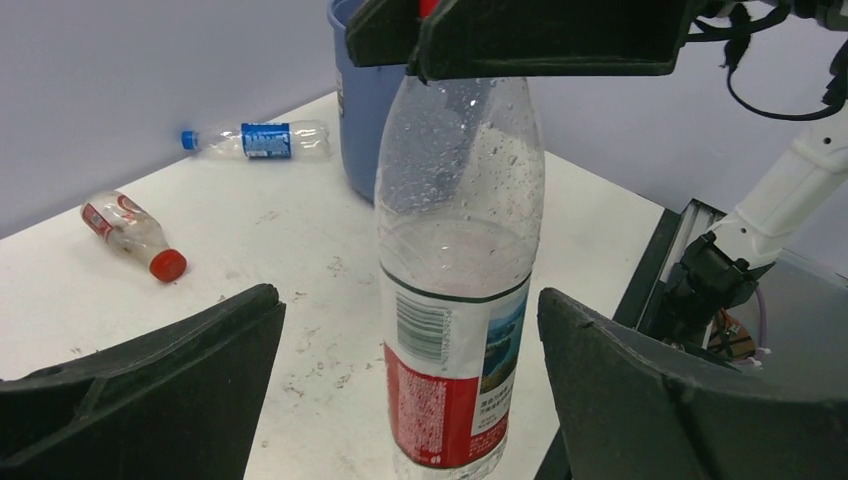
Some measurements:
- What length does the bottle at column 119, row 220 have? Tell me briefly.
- Best guess, 154 millimeters.
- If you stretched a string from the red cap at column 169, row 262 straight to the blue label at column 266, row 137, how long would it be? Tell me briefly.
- Best guess: 270 millimeters.
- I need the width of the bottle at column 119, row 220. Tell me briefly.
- Looks like 57 millimeters.
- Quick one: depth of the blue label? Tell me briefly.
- It's about 708 millimeters away.
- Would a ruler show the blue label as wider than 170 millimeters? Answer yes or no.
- No.
